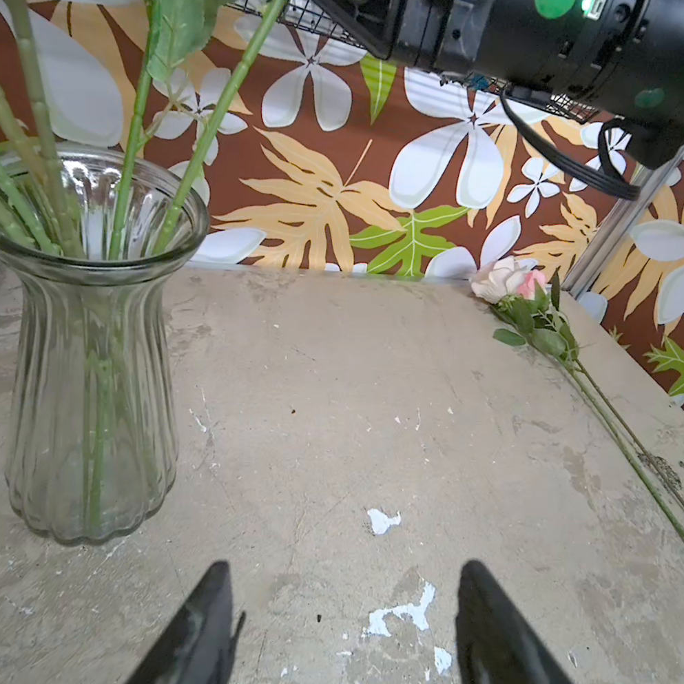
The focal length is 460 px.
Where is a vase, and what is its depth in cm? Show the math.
Pixel: (89, 464)
Edges: (69, 146), (138, 525)
Size in pixels = sqrt((138 - 69)^2 + (525 - 146)^2) = 385 px
True size: about 22.3 cm
Depth = focal length * true size / size in pixels = 460 * 22.3 / 385 = 26.6 cm
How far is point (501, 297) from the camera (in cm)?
68.5
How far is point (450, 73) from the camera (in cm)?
16.6
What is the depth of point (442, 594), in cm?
35.3
